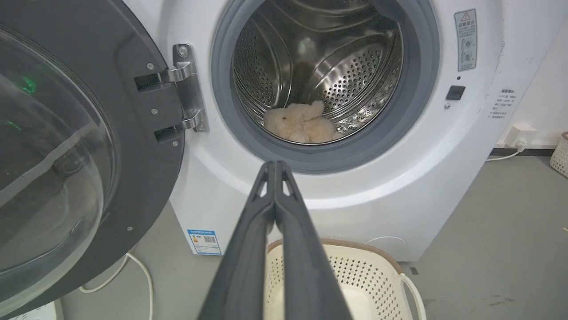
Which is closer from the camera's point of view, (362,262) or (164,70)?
(164,70)

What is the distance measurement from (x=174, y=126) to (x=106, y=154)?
0.305ft

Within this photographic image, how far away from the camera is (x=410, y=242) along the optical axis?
0.512 metres

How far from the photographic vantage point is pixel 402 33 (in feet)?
1.032

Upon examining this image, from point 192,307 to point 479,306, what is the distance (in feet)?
2.296

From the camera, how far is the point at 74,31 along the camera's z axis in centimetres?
20.6

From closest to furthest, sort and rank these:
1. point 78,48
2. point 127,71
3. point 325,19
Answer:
point 78,48
point 127,71
point 325,19

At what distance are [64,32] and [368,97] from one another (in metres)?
0.709

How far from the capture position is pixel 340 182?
1.439 ft

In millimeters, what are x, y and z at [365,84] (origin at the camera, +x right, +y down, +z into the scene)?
(272, -226, 689)

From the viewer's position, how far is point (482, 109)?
1.037 feet

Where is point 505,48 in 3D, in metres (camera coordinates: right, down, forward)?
(0.299, -0.141, 0.267)

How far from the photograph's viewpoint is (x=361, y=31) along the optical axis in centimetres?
61.1

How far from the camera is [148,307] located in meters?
0.513

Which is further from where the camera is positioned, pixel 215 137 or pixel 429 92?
pixel 215 137

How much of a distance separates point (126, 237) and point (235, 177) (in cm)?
20.3

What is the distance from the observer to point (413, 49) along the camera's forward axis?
0.307 meters

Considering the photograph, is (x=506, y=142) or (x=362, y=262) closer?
(x=362, y=262)

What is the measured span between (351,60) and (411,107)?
0.381 m

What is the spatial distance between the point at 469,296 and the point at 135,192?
0.782m

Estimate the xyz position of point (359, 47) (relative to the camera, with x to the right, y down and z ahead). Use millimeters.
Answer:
(235, -319, 635)

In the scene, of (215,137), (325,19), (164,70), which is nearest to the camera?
(164,70)

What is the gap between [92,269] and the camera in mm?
321
